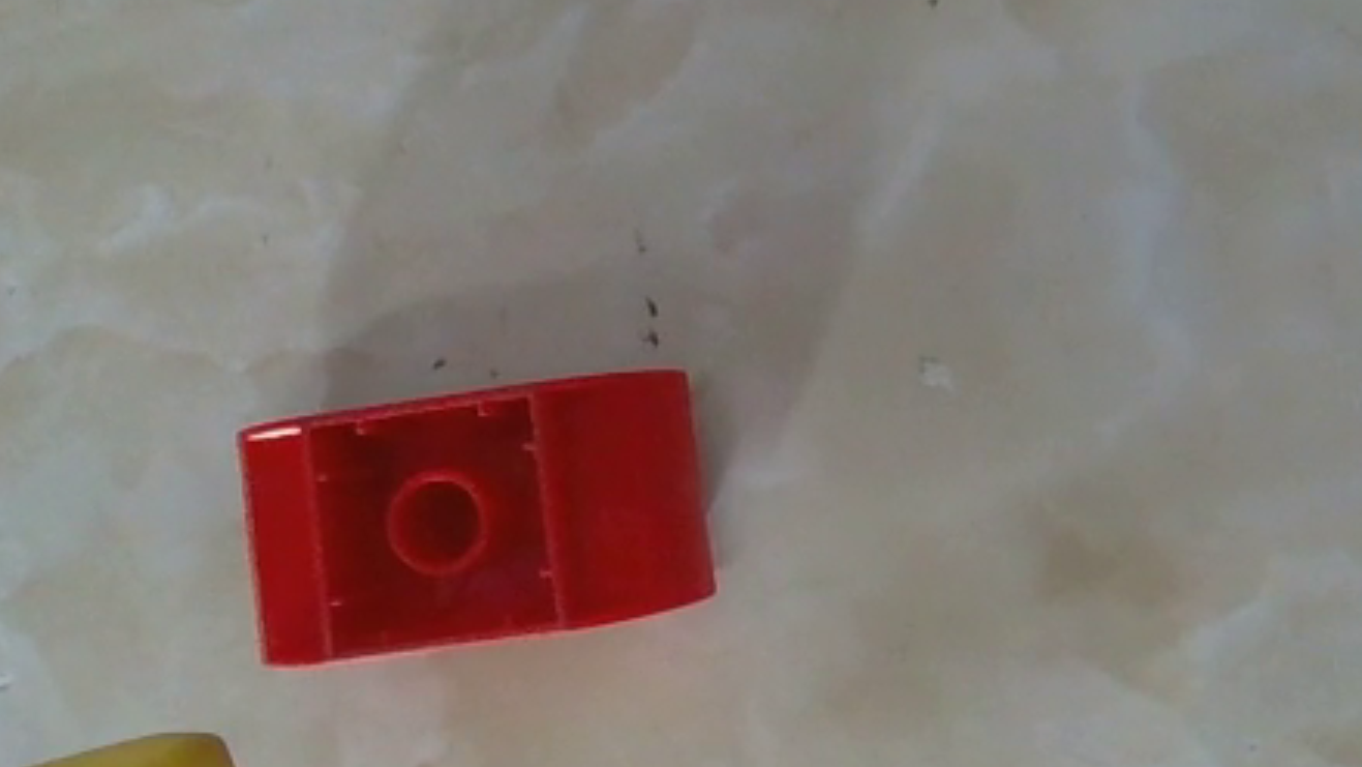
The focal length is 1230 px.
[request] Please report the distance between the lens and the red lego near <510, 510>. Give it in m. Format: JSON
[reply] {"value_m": 0.157}
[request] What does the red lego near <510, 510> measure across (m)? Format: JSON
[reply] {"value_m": 0.031}
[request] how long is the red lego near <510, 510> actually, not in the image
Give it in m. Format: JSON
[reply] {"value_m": 0.059}
